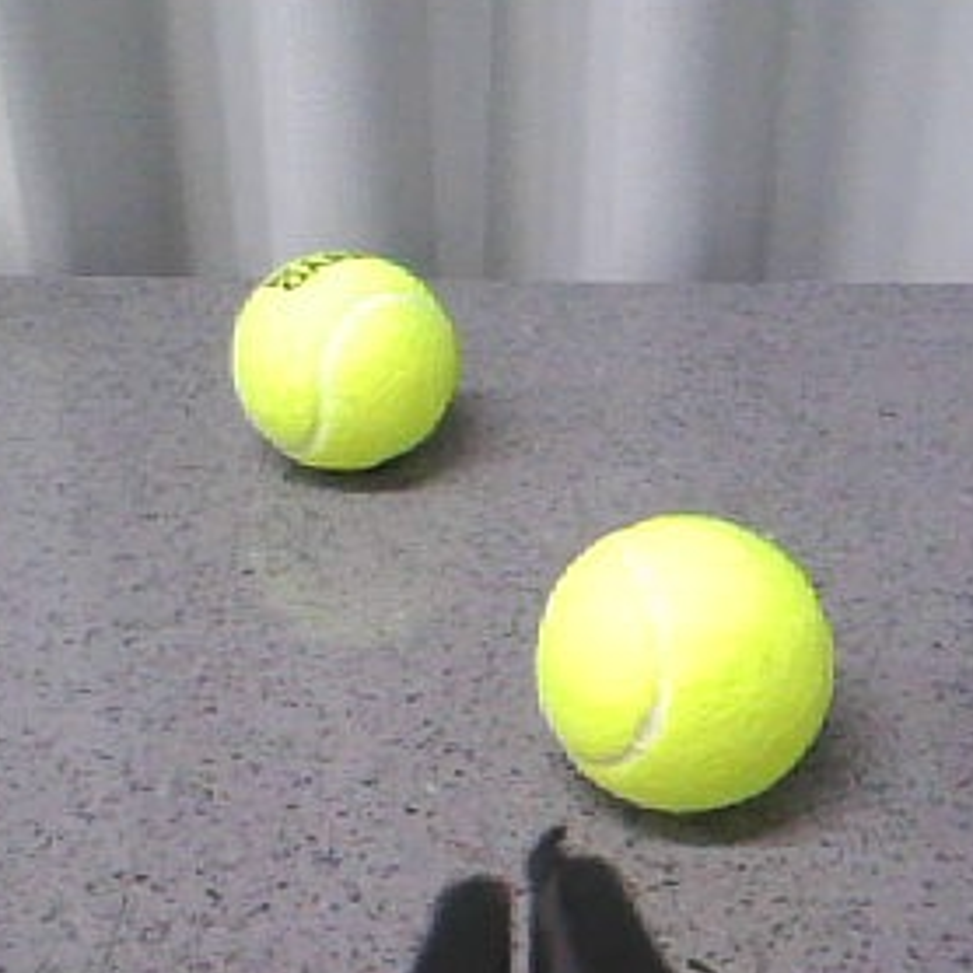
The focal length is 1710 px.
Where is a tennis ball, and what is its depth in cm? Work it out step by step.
Pixel: (687, 635)
Opposite edges: (537, 663), (831, 663)
Apparent span = 831 - 537 = 294 px
Physical span ≈ 6.5 cm
Distance from the camera = focal length * physical span / apparent span = 1710 * 6.5 / 294 = 37.8 cm
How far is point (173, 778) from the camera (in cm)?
40.8
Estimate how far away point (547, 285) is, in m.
0.689
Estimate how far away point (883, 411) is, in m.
0.584
